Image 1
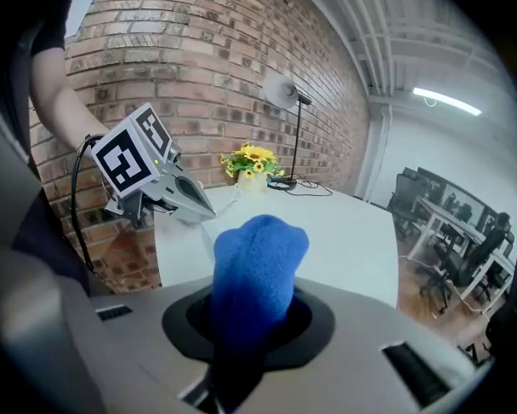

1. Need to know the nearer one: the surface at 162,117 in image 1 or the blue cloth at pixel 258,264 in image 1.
the blue cloth at pixel 258,264 in image 1
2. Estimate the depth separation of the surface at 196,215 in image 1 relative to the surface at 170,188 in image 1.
about 3.8 cm
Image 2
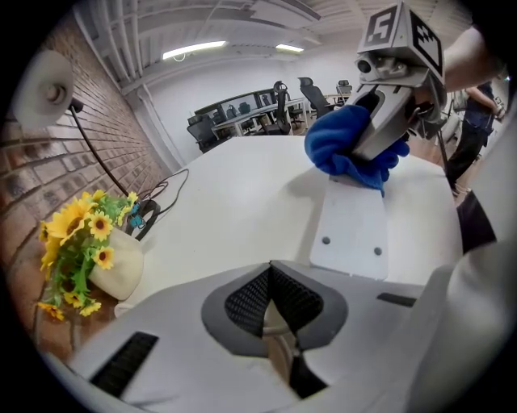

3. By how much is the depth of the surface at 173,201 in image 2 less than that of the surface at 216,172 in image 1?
21.1 cm
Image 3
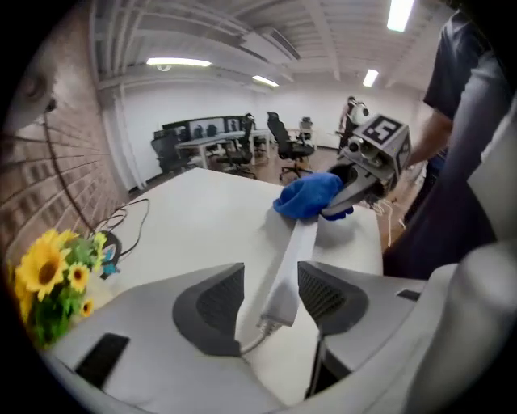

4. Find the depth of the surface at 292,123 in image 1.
about 64.5 cm
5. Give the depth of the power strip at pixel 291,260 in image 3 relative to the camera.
about 13.3 cm
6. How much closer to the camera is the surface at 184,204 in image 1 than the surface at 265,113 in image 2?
175.5 cm
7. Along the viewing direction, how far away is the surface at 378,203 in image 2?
about 9.2 cm
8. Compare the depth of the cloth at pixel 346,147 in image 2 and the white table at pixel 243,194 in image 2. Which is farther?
the white table
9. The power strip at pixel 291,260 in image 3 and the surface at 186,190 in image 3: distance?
about 43.4 cm
